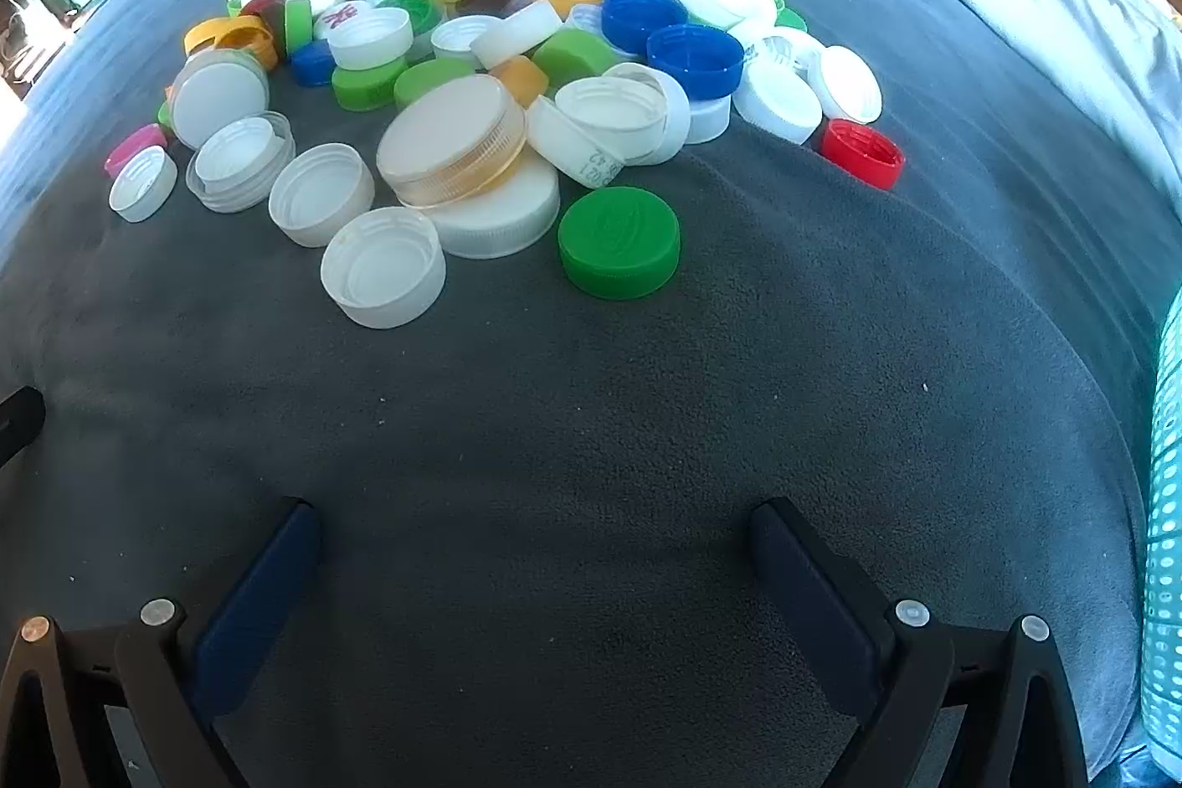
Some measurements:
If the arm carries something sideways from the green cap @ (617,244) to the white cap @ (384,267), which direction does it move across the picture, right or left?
Left
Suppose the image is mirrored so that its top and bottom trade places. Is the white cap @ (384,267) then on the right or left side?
Left
